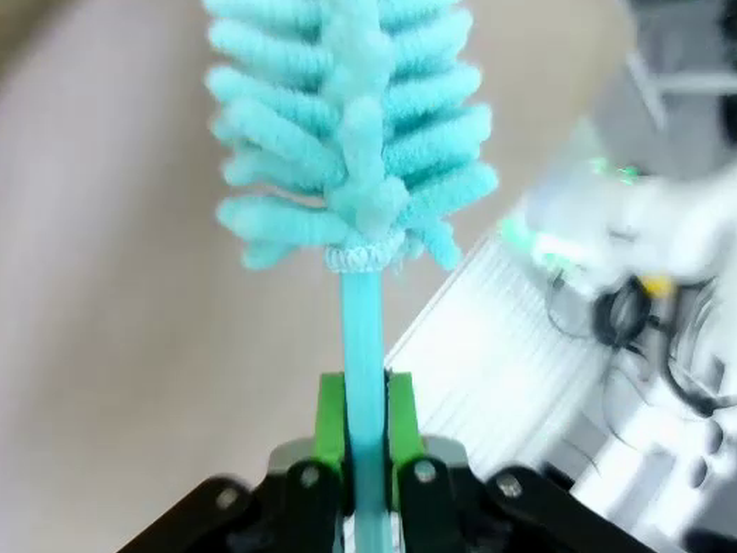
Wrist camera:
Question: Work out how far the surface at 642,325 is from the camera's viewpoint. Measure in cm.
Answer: 82.2 cm

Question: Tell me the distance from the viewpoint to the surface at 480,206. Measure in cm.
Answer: 48.0 cm

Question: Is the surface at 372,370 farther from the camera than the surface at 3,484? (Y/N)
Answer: N

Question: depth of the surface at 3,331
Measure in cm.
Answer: 33.0 cm

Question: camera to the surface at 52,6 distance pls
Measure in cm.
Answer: 29.0 cm

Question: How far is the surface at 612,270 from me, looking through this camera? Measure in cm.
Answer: 63.4 cm

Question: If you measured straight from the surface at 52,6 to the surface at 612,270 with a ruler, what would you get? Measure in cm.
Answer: 68.5 cm

